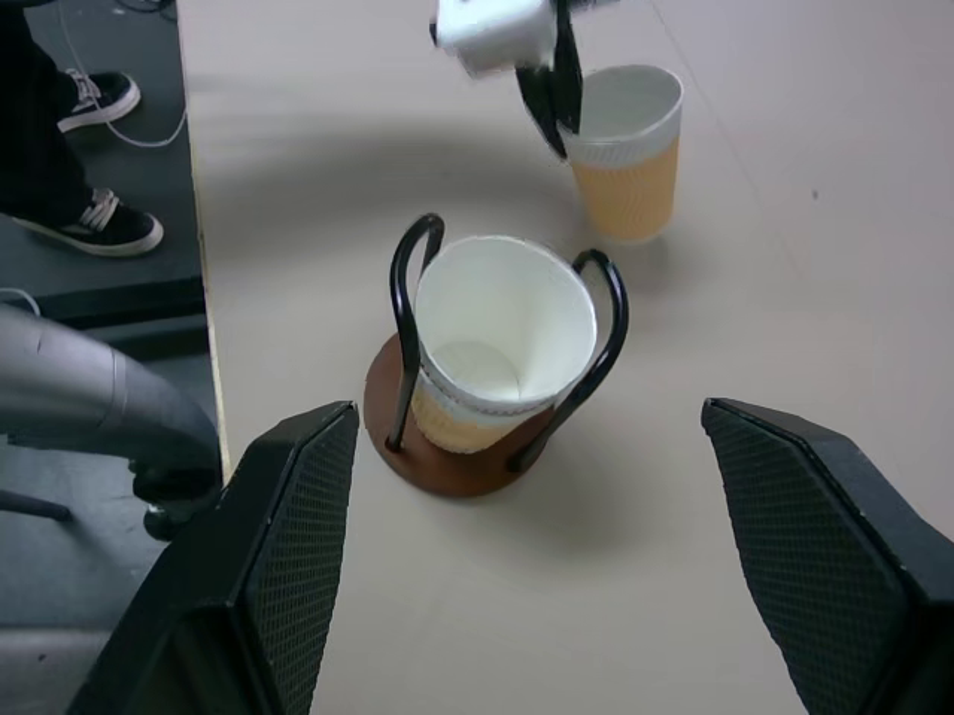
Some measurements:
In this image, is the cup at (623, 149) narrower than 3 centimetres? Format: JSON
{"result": false}

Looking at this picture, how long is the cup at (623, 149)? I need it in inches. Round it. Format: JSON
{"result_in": 4}

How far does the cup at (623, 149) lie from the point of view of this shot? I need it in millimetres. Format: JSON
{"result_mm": 319}

